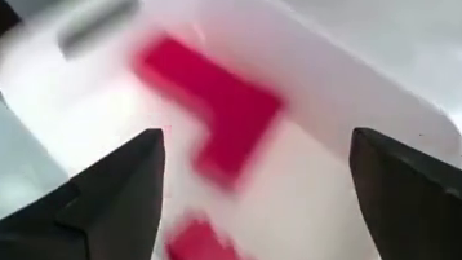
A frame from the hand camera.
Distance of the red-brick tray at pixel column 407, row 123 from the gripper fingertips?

15.3cm.

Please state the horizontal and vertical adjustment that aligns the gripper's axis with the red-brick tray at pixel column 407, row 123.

Right: 9.6cm; down: 4.7cm.

